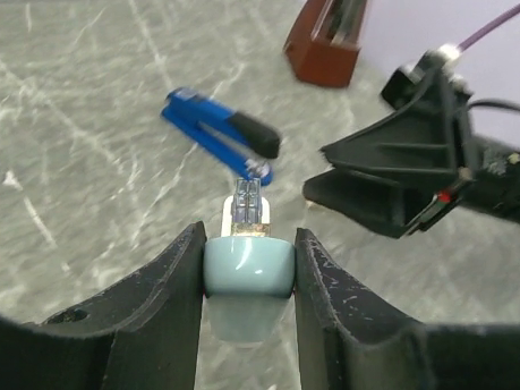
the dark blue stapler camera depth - 489 millimeters
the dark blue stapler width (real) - 56 millimeters
